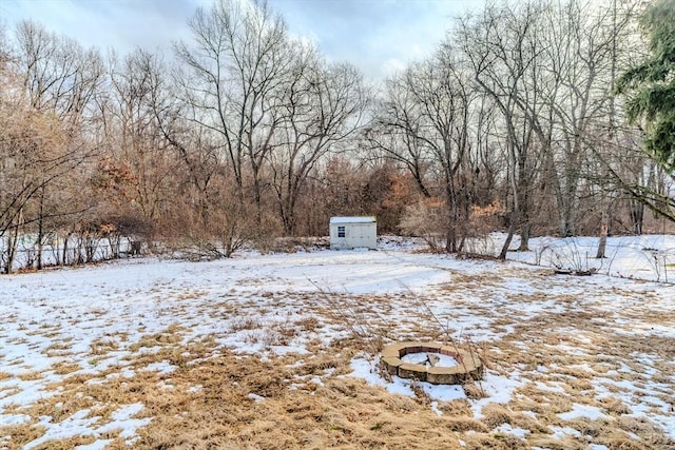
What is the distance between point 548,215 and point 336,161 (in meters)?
13.7

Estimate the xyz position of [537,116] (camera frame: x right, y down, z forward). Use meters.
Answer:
(7.65, -4.16, 14.12)

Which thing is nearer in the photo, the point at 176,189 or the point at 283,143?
the point at 176,189

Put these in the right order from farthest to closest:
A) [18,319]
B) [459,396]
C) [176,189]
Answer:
1. [176,189]
2. [18,319]
3. [459,396]

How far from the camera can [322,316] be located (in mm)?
5570

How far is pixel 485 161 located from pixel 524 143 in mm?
11197

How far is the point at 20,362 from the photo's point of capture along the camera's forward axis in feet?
12.2

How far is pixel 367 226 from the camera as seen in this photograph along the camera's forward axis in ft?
64.3

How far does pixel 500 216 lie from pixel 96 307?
67.8 feet

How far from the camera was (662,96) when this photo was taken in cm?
324

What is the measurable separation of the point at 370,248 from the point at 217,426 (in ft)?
56.6

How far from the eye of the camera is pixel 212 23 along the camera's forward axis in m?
21.1

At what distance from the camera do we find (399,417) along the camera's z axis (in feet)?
8.80

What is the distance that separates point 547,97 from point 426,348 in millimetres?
15623

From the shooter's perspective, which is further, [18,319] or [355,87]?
[355,87]

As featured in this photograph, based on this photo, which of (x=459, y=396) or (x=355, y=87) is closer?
(x=459, y=396)

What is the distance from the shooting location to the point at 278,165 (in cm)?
2716

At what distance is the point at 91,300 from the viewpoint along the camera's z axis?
21.5 ft

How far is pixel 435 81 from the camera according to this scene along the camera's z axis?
746 inches

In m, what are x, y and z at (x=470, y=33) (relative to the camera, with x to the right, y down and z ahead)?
(5.28, -7.60, 14.61)

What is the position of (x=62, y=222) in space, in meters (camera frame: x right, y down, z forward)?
(-9.21, -0.07, 12.38)

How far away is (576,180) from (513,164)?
7270 mm

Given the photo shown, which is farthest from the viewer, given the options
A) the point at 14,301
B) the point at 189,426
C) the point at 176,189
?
the point at 176,189
